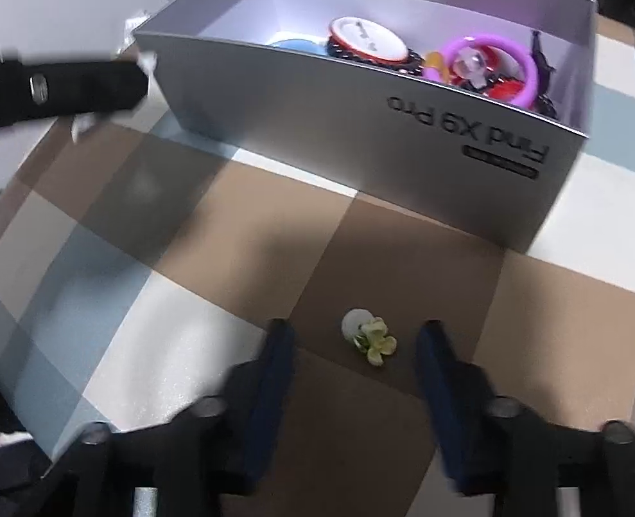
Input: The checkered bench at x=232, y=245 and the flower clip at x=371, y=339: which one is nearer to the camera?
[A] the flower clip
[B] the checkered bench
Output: A
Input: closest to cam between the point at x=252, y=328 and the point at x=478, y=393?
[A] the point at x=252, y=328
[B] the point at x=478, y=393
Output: B
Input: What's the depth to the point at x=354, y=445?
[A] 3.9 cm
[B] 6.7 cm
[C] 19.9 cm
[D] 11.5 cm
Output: D
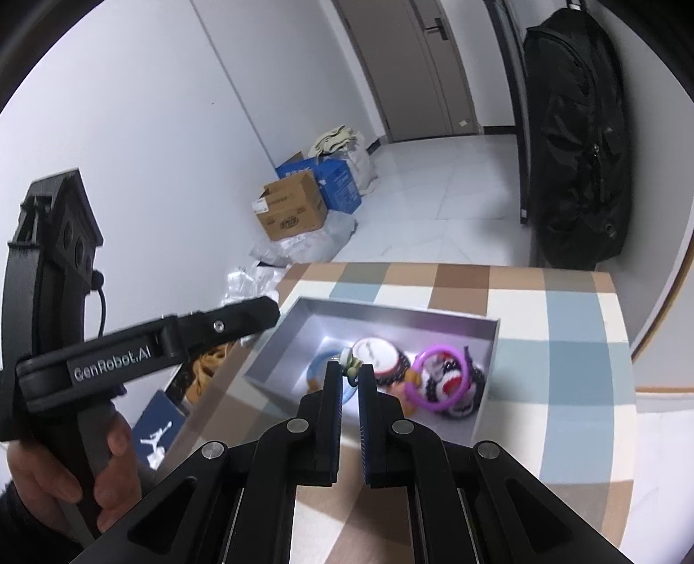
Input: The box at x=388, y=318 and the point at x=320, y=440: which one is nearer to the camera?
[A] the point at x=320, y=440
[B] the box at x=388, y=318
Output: A
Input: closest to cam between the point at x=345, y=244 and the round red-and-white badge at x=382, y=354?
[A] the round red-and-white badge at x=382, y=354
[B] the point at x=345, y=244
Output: A
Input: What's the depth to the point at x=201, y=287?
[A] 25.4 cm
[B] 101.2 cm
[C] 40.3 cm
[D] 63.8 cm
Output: B
